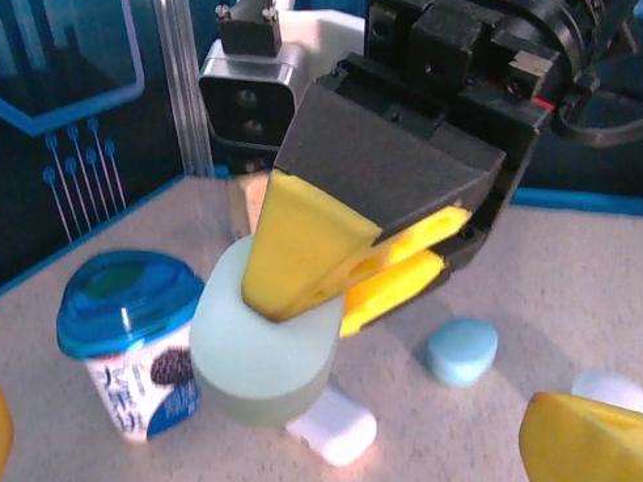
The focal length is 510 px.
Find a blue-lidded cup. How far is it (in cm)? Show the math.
Location: (130, 301)
Edge pixels: (125, 436), (132, 250)
Size in pixels = √((132 - 125)² + (436 - 250)²) = 186 px
Physical size ≈ 12.7 cm
Distance = focal length × physical size / size in pixels = 510 × 12.7 / 186 = 34.8 cm
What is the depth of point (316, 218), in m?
0.132
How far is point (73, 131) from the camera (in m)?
0.662
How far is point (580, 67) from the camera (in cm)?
17.7
